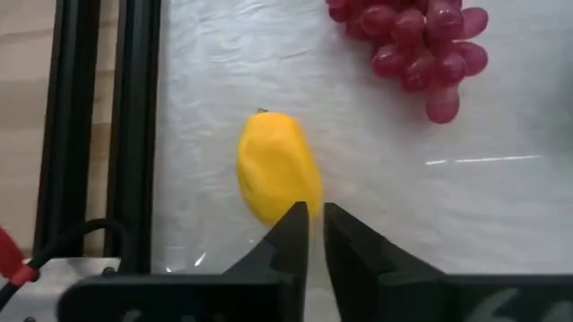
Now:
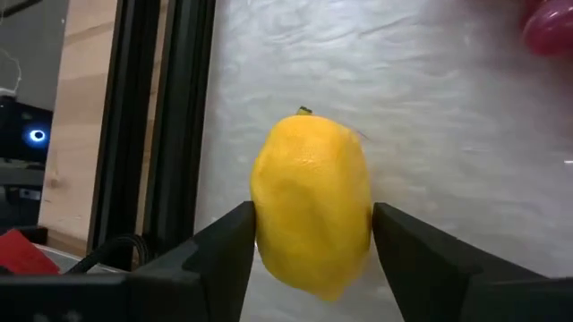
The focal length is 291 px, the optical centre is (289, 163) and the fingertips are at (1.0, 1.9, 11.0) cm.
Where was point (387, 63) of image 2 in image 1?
[299, 79]
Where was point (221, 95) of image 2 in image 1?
[171, 100]
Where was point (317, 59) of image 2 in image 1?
[251, 74]
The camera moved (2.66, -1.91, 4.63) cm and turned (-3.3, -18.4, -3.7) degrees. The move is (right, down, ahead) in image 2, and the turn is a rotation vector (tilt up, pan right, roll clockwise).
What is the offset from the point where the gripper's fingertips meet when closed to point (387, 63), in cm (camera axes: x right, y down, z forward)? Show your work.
Same point in image 1: (299, 79)
Lens distortion: small
Corrected for the turn = (299, 79) rotated by (3.3, 18.4, 3.7) degrees = (405, 58)
Disparity in x = 405 - 387 = 18 px
Pixels from centre = 405 - 289 = 116 px
Depth = (focal length · move right - pixels from centre · move ahead) / disparity = (291 · 2.66 - 116 · 4.63) / 18 = (774.06 - 537.08) / 18 = 236.98 / 18 = 13.2 cm
Right of the camera = (x - centre x) · depth / focal length = (387 - 289) · 13.2 / 291 = 4.4 cm
Down from the camera = (y - centre y) · depth / focal length = (63 - 163) · 13.2 / 291 = -4.5 cm
From the fingertips = (right, down, depth) - fingertips = (4.4, -4.5, 13.2) - (1.0, 1.9, 11.0) = (3.4, -6.4, 2.2) cm
Would the fingertips close on that exact spot? no
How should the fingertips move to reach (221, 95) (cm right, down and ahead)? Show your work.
Same point in image 1: (171, 100)
Lens distortion: small
Corrected for the turn = (171, 100) rotated by (3.3, 18.4, 3.7) degrees = (274, 83)
Disparity in x = 274 - 221 = 53 px
Pixels from centre = 274 - 289 = -15 px
Depth = (focal length · move right - pixels from centre · move ahead) / disparity = (291 · 2.66 - (-15) · 4.63) / 53 = (774.06 - (-69.45)) / 53 = 843.51 / 53 = 15.9 cm
Right of the camera = (x - centre x) · depth / focal length = (221 - 289) · 15.9 / 291 = -3.7 cm
Down from the camera = (y - centre y) · depth / focal length = (95 - 163) · 15.9 / 291 = -3.7 cm
From the fingertips = (right, down, depth) - fingertips = (-3.7, -3.7, 15.9) - (1.0, 1.9, 11.0) = (-4.7, -5.6, 4.9) cm
Would the fingertips close on that exact spot? no
